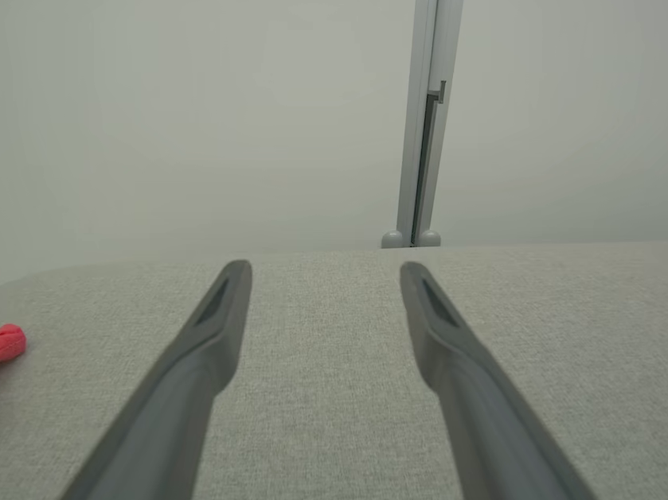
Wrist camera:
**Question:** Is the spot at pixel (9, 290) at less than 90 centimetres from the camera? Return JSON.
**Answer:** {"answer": true}

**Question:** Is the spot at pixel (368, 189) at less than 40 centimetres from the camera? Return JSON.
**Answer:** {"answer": false}

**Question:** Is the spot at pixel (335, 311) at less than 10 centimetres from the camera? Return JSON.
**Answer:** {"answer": false}

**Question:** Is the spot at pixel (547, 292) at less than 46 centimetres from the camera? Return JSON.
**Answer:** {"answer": true}

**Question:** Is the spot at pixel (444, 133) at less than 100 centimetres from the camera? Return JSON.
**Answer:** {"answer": true}

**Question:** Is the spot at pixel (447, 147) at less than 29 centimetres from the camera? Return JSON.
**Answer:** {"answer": false}

